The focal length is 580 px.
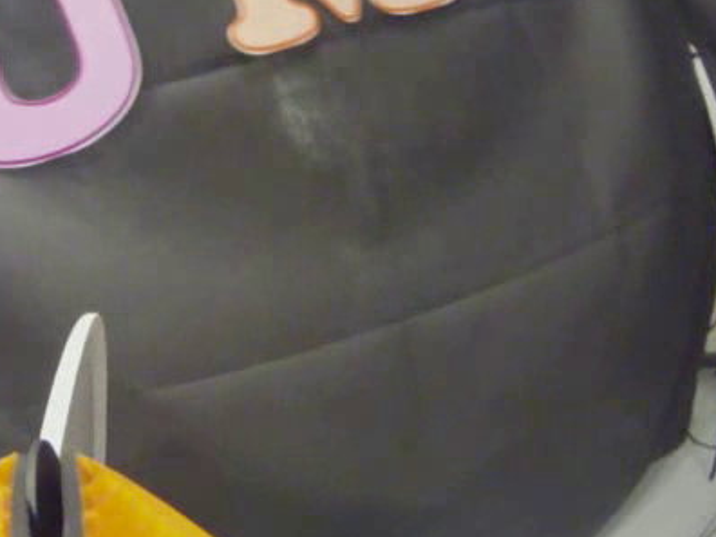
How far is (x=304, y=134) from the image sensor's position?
0.628m

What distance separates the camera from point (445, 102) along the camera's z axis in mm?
676

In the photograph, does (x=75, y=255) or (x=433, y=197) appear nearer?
(x=75, y=255)

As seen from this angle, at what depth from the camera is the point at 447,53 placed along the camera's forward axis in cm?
67.9

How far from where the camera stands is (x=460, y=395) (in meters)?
0.680

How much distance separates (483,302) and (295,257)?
24.0 cm

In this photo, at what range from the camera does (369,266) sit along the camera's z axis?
64.8 cm

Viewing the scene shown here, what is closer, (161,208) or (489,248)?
(161,208)

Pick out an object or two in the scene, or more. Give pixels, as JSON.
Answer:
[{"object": "toilet lid", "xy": [82, 373]}]

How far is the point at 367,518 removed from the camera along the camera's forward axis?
0.657m

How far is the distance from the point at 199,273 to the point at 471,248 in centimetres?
31.6

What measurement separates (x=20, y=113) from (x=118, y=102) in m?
0.115

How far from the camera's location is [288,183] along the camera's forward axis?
623 millimetres

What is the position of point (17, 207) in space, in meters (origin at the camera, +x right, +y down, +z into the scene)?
(-0.363, -0.073, 0.544)

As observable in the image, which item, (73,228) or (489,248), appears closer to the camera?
(73,228)

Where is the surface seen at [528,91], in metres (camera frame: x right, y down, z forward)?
(0.247, -0.237, 0.713)

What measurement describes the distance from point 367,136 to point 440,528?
555 millimetres

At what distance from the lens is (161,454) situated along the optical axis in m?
0.591
